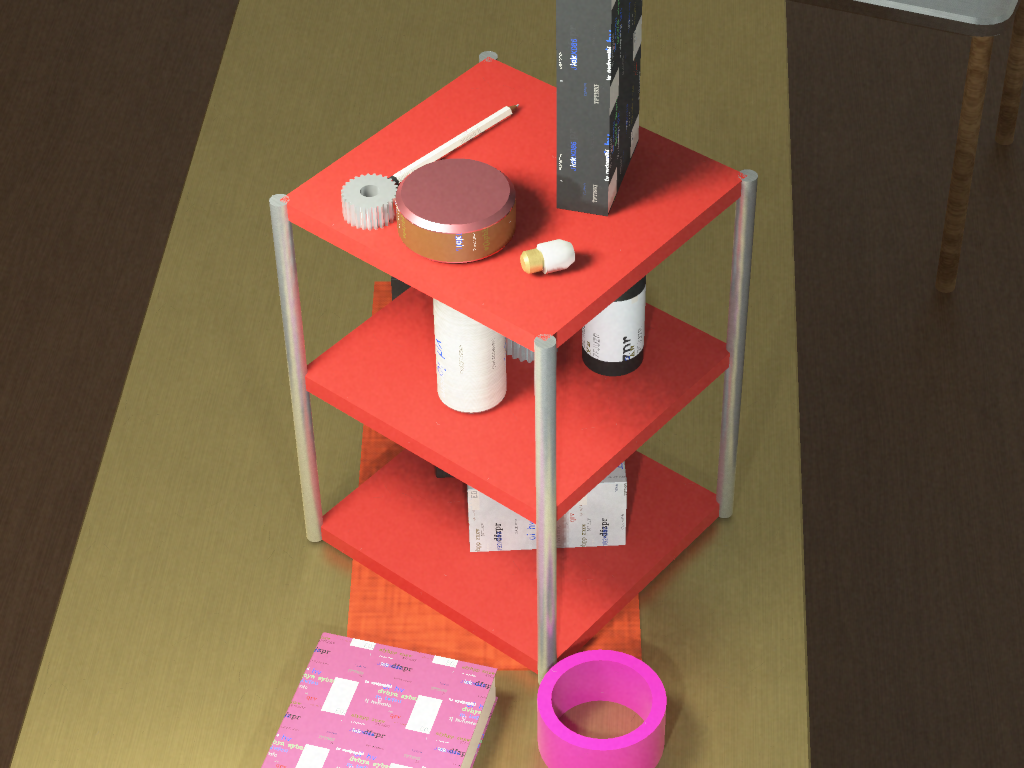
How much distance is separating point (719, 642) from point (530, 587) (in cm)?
15.8

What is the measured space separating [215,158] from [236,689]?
0.701 meters

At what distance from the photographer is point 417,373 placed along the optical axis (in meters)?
1.728

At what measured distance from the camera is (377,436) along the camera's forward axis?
194.3cm

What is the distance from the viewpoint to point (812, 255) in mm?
3240

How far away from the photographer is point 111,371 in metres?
3.075

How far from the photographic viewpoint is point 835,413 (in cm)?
299.1

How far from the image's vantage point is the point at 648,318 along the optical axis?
69.79 inches

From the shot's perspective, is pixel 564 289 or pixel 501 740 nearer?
pixel 564 289

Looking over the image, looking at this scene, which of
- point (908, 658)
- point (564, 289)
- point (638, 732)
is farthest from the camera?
point (908, 658)

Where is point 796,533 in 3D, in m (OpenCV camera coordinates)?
(0.238, 0.125, 1.853)

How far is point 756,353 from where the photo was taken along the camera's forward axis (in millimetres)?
2020

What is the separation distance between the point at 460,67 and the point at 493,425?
777mm

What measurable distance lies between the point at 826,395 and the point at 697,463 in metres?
1.135

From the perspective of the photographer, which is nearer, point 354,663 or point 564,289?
point 564,289

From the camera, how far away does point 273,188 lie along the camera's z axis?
7.264ft

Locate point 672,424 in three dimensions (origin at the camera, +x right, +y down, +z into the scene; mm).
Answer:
(141, 36, 1953)
